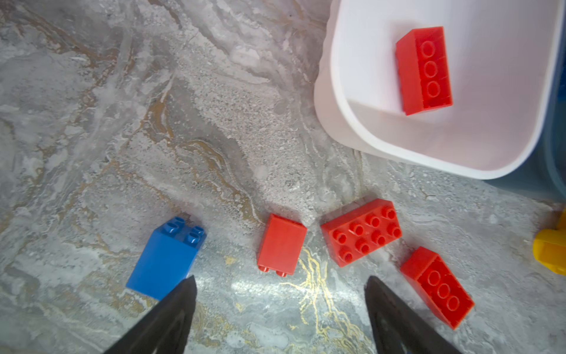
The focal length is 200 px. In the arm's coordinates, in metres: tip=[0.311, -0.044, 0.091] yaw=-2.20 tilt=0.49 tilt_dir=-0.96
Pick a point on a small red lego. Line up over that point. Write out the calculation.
Small red lego: pixel (281, 245)
Where the gripper would land: (264, 241)
Gap right in the picture ≈ 0.014 m
Gap up in the picture ≈ -0.004 m
Picture right, in the arm's axes = (cos(yaw), sin(yaw)) = (cos(-2.20), sin(-2.20)) = (-0.589, -0.808)
Picture up, in the arm's axes = (-sin(yaw), cos(yaw)) = (0.808, -0.589)
Move = gap right · picture right + gap up · picture up = 0.014 · (-0.589, -0.808) + (-0.004) · (0.808, -0.589) = (-0.011, -0.009) m
Target = tip + move = (0.311, -0.044) + (-0.011, -0.009) = (0.300, -0.053) m
Distance to move = √((-0.011)² + (-0.009)²) = 0.014 m
Lined up before the move (within 0.02 m)? 0.014 < 0.02, so yes
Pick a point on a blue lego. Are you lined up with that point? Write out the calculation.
Blue lego: pixel (166, 260)
Where the gripper would land: (264, 241)
Gap right in the picture ≈ -0.068 m
Gap up in the picture ≈ -0.004 m
Picture right, in the arm's axes = (cos(yaw), sin(yaw)) = (cos(-2.20), sin(-2.20)) = (-0.589, -0.808)
Picture up, in the arm's axes = (-sin(yaw), cos(yaw)) = (0.808, -0.589)
Move = gap right · picture right + gap up · picture up = -0.068 · (-0.589, -0.808) + (-0.004) · (0.808, -0.589) = (0.037, 0.057) m
Target = tip + move = (0.311, -0.044) + (0.037, 0.057) = (0.348, 0.013) m
Distance to move = √(0.037² + 0.057²) = 0.068 m
Lined up (within 0.02 m)? 0.068 ≥ 0.02, so no
